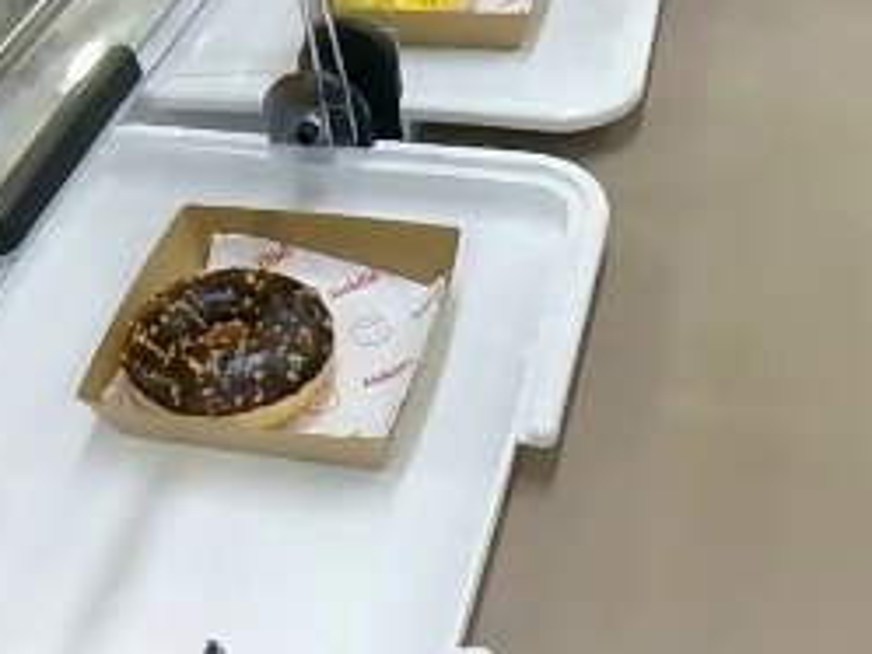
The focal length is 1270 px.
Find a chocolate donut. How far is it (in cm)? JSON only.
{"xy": [229, 344], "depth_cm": 53.9}
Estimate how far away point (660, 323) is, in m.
0.576
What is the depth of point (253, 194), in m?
0.637
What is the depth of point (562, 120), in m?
0.655
